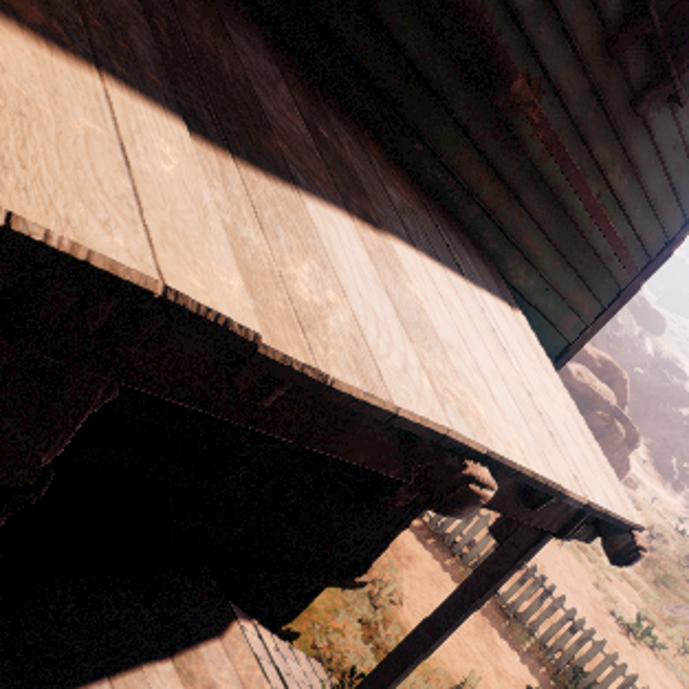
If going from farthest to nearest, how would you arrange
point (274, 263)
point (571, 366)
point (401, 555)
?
point (571, 366)
point (401, 555)
point (274, 263)

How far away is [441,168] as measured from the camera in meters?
4.52

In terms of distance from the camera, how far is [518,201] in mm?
4997

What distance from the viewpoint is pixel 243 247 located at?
5.75ft

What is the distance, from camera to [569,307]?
6.05 m

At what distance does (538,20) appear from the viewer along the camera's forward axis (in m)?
4.23

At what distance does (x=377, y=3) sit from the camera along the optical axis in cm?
375

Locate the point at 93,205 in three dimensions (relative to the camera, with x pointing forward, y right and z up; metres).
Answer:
(1.32, -0.41, 0.22)

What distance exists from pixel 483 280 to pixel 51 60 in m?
2.95

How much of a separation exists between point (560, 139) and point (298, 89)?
229cm

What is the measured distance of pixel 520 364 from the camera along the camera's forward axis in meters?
3.55

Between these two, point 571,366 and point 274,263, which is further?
point 571,366

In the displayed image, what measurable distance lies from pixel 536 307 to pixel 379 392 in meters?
4.27

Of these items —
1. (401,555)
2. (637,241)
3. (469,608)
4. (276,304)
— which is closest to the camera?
(276,304)

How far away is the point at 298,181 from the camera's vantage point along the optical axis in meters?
2.42

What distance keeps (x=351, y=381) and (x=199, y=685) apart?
357 cm

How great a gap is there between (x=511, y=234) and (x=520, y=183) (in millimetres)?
380

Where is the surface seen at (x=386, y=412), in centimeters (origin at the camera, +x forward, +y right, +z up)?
(183, 12, -18)

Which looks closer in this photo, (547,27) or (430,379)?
(430,379)

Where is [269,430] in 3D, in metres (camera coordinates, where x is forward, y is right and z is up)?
(1.98, -0.20, -0.25)

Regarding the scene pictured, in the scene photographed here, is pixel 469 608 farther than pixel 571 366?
No

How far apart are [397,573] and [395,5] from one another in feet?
26.1

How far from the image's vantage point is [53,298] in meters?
1.48
